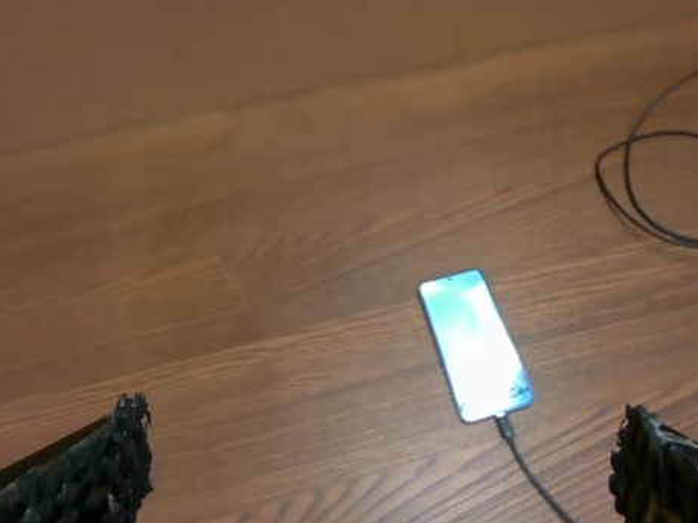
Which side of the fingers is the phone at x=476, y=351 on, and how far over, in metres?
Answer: right: 0.091
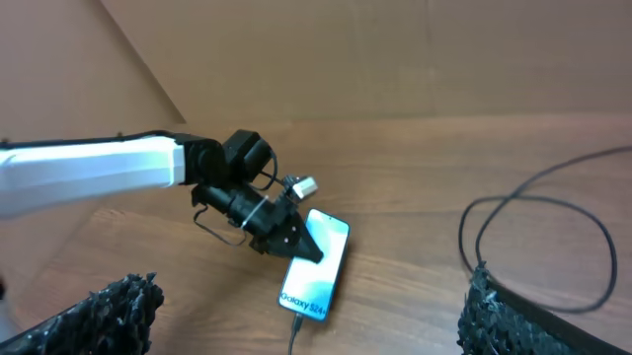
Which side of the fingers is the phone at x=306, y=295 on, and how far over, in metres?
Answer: left: 0.011
